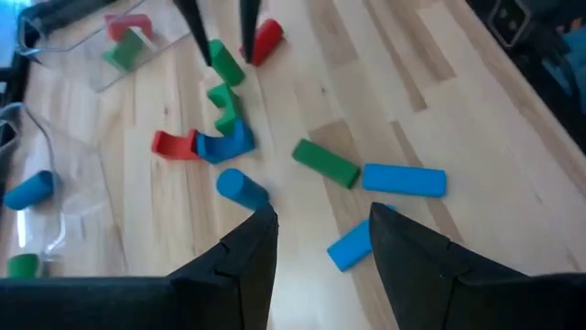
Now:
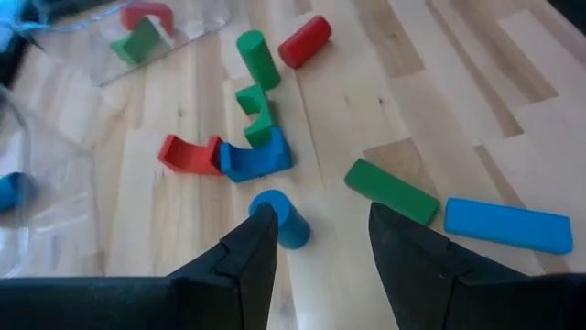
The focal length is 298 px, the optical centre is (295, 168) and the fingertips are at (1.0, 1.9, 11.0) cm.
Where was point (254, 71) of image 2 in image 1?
[220, 72]
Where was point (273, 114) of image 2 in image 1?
[238, 106]
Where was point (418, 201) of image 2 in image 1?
[345, 168]
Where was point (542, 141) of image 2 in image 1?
[440, 115]
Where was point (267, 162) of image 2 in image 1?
[234, 146]
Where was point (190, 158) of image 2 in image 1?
[176, 147]
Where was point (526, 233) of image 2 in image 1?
[416, 185]
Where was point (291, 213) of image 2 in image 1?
[249, 183]
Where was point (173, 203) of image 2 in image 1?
[167, 183]
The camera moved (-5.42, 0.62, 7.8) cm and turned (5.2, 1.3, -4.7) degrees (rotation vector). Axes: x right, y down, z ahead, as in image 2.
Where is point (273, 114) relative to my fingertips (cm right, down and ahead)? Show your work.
In image 1: (238, 106)
Lens distortion: small
Corrected for the turn = (238, 106) rotated by (-5.2, -1.3, 4.7) degrees = (236, 129)
Shift in x = 236 - 273 = -37 px
Pixels from centre = 236 - 295 = -59 px
Depth = (focal length * move right - pixels from centre * move ahead) / shift = (298 * (-5.42) - (-59) * 7.8) / (-37) = (-1615.16 - (-460.2)) / (-37) = -1154.96 / (-37) = 31.2 cm
Right of the camera = (x - centre x) * depth / focal length = (273 - 295) * 31.2 / 298 = -2.3 cm
Down from the camera = (y - centre y) * depth / focal length = (114 - 168) * 31.2 / 298 = -5.7 cm
Offset = (right, down, depth) - fingertips = (-2.3, -5.7, 31.2) - (1.0, 1.9, 11.0) = (-3.3, -7.6, 20.2) cm
Between the fingers? no
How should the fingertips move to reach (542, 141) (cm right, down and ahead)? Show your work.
In image 1: (440, 115)
Lens distortion: small
Corrected for the turn = (440, 115) rotated by (-5.2, -1.3, 4.7) degrees = (433, 154)
Shift in x = 433 - 542 = -109 px
Pixels from centre = 433 - 295 = 138 px
Depth = (focal length * move right - pixels from centre * move ahead) / shift = (298 * (-5.42) - 138 * 7.8) / (-109) = (-1615.16 - 1076.4) / (-109) = -2691.56 / (-109) = 24.7 cm
Right of the camera ~ 20.7 cm
Down from the camera ~ -2.2 cm
Offset = (right, down, depth) - fingertips = (20.7, -2.2, 24.7) - (1.0, 1.9, 11.0) = (19.7, -4.1, 13.7) cm
Between the fingers? no
